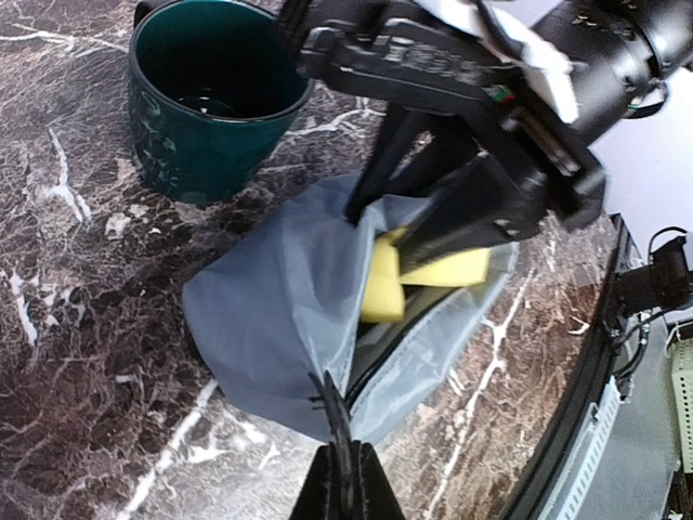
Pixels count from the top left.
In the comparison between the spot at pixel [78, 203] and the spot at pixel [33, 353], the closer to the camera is the spot at pixel [33, 353].
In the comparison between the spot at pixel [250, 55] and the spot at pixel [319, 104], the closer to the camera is the spot at pixel [250, 55].
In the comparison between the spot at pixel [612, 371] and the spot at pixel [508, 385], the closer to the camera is the spot at pixel [508, 385].
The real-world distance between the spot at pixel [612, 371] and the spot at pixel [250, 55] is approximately 52.2 centimeters.
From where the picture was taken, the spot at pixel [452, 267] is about 16.5 centimeters away.
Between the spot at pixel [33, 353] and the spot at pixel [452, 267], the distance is 21.1 centimeters.
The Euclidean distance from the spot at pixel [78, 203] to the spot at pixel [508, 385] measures 33.6 centimeters.
